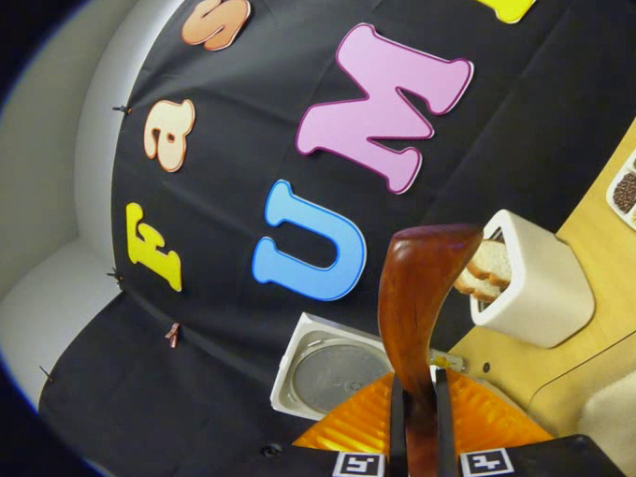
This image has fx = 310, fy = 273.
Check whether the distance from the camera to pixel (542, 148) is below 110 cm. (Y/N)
Y
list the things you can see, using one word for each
letters, cloth, toaster, bread, table, gripper, clip, tray
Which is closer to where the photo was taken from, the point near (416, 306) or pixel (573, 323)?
the point near (416, 306)
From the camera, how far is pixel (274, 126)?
approximately 70 cm
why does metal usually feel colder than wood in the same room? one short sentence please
metal conducts heat away from your skin faster than wood does.
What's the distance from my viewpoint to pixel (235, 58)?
approximately 66 cm
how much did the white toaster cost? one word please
unknown
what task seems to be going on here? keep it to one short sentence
the gripper seems to be holding up a curved, glossy brown wooden object.
